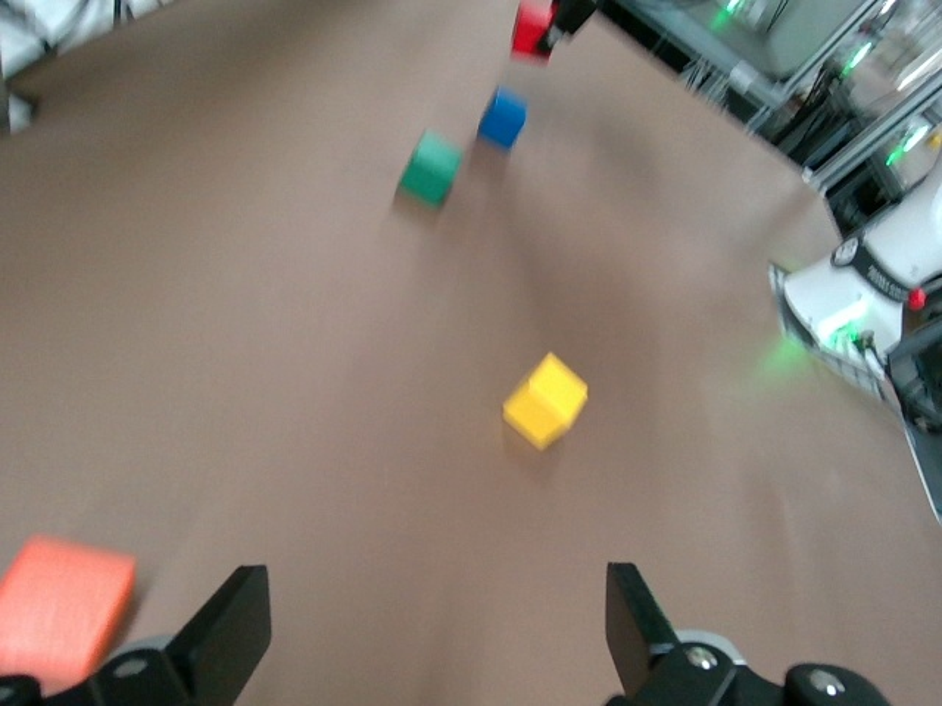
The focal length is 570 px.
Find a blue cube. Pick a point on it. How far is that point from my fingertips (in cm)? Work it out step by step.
Where the fingertips would meet: at (439, 575), depth ≈ 16.4 cm
Blue cube: at (505, 116), depth ≈ 78.3 cm
Ahead = object depth − fingertip depth = 78.3 − 16.4 = 61.9 cm
Right of the fingertips ≈ 5.2 cm
Down from the fingertips ≈ -39.7 cm
Total distance = √(ahead² + right² + down²) = √(61.9² + 5.2² + (-39.7)²) = 73.7 cm
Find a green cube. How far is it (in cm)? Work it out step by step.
Location: (430, 175)
Opposite edges: (418, 197), (446, 140)
Size in pixels = √((446 − 418)² + (197 − 140)²) = 64 px
Real size ≈ 7.3 cm
Depth = focal length × real size / size in pixels = 570 × 7.3 / 64 = 65.0 cm
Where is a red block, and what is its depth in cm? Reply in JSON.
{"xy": [64, 589], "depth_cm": 27.8}
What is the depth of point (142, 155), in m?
0.499
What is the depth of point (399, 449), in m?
0.459
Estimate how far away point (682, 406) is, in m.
0.672
